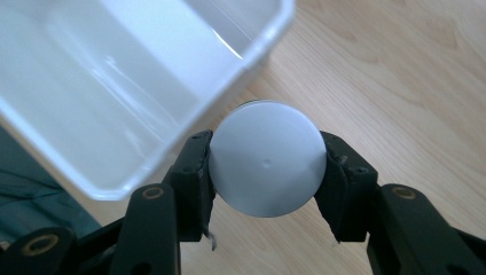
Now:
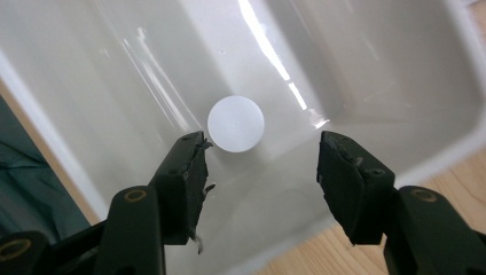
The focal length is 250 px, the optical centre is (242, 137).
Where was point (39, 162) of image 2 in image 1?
[55, 188]
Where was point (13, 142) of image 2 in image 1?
[31, 175]
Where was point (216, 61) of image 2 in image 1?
[149, 51]
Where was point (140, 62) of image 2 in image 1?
[93, 69]
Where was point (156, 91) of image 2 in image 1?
[110, 88]
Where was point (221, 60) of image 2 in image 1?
[153, 49]
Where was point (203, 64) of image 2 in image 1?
[140, 57]
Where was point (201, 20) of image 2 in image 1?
[129, 23]
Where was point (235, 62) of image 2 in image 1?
[164, 47]
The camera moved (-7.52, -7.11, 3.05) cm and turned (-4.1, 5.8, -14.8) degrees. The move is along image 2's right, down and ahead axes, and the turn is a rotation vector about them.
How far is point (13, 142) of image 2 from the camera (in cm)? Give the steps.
In image 1: (31, 175)
Lens distortion: small
Without the rotation = (31, 175) rotated by (4.1, -5.8, 14.8) degrees = (-17, 96)
Parallax in y = 96 - 142 = -46 px
Pixels from centre = 96 - 137 = -41 px
Depth = (focal length × move down - pixels from centre × move ahead) / parallax = (250 × (-7.11) - (-41) × 3.05) / (-46) = (-1777.5 - (-125.05)) / (-46) = -1652.45 / (-46) = 35.9 cm
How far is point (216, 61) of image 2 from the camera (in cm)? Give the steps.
In image 1: (149, 51)
Lens distortion: small
Without the rotation = (149, 51) rotated by (4.1, -5.8, 14.8) degrees = (146, 1)
Parallax in x = 146 - 216 = -70 px
Pixels from centre = 146 - 242 = -96 px
Depth = (focal length × move right - pixels from centre × move ahead) / parallax = (250 × (-7.52) - (-96) × 3.05) / (-70) = (-1880 - (-292.8)) / (-70) = -1587.2 / (-70) = 22.7 cm
